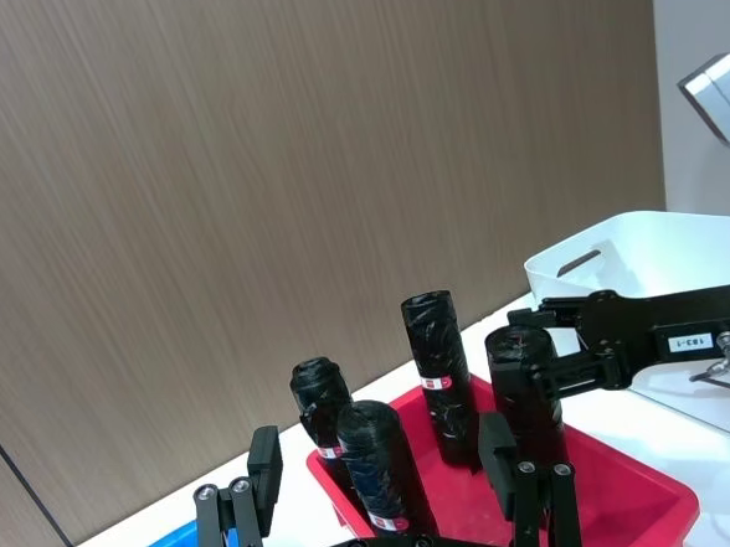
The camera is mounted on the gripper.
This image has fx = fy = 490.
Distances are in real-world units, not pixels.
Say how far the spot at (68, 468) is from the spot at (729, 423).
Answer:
Around 61.1 centimetres
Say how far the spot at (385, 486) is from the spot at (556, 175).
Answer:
Around 57.3 centimetres
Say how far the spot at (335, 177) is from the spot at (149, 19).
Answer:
Around 24.0 centimetres
